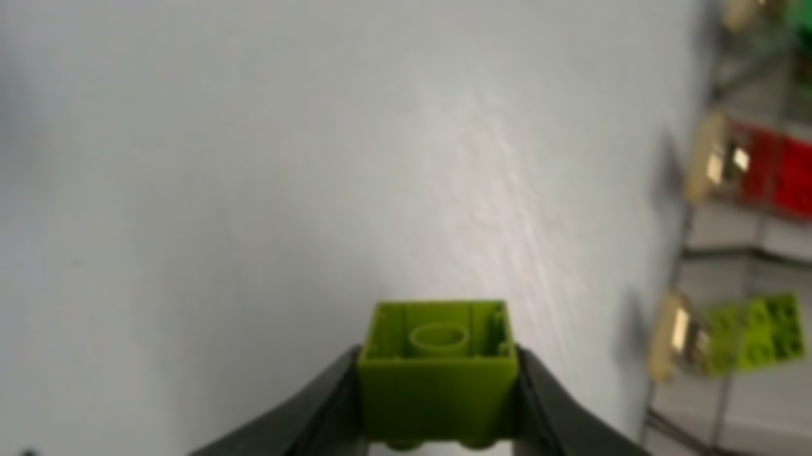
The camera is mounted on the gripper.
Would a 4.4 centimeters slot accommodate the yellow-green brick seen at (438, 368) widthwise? Yes
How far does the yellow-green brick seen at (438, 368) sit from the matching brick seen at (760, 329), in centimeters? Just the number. 21
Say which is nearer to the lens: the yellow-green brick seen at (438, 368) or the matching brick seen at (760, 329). yellow-green brick
